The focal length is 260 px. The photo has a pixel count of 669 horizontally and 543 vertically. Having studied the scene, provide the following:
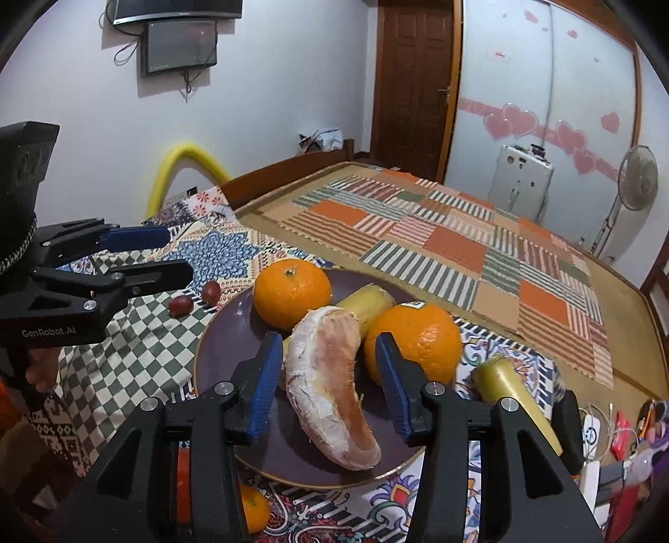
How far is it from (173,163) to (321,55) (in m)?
1.47

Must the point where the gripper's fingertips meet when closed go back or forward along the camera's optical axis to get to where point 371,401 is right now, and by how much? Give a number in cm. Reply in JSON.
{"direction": "forward", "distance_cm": 3.5}

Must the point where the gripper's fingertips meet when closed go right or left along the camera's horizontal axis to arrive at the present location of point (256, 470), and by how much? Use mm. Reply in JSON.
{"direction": "left", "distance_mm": 41}

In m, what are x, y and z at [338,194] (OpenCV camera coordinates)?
(0.045, -0.314, 0.944)

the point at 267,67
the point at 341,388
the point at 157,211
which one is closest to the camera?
the point at 341,388

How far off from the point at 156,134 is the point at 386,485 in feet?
4.68

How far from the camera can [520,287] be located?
56.2 centimetres

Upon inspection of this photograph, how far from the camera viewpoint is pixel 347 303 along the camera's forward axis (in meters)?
0.19

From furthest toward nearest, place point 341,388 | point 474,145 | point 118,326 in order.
point 474,145 > point 118,326 > point 341,388

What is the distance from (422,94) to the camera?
1.93 meters

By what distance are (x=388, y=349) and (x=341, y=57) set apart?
100.00 inches

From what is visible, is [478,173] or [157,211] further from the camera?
[478,173]

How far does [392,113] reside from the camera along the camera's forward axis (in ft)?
7.33

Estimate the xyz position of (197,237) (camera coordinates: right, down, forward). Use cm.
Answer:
(-19.5, -6.0, 35.3)

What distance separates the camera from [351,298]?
0.20m

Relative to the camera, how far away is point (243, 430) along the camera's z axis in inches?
2.46

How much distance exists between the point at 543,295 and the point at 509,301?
0.16 m

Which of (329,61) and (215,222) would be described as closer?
(215,222)

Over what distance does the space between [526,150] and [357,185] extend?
1192 millimetres

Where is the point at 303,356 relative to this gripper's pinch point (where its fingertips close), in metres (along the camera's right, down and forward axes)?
(-0.014, 0.005, 0.004)

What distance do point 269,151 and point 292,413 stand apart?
5.825ft

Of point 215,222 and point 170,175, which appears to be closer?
point 215,222

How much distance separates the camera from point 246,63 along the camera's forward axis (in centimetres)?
107.8

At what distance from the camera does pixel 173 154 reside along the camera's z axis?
1.02m

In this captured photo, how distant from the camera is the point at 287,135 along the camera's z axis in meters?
1.67

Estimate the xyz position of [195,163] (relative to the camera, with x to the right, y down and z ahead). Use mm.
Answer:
(-717, -619, 1179)

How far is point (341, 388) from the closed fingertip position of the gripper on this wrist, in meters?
0.03
